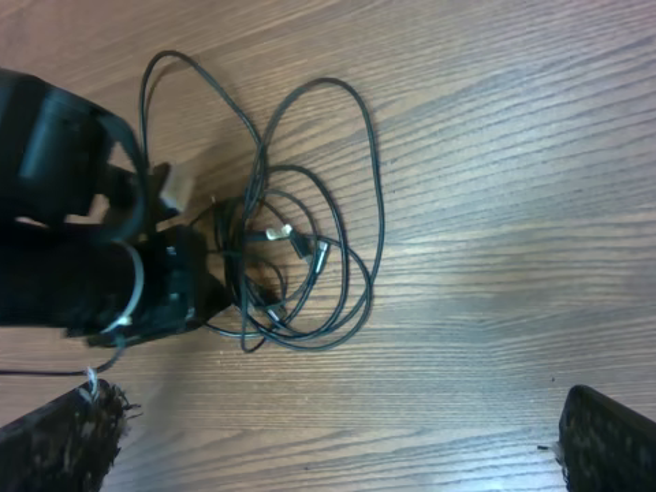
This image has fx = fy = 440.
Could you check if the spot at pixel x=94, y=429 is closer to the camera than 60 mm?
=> nope
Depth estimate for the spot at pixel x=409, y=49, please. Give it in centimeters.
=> 36.4
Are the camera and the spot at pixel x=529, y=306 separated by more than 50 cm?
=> nope
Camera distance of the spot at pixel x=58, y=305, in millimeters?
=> 243
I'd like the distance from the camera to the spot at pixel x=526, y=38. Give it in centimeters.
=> 33.1
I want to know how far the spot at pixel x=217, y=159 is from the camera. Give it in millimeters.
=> 436
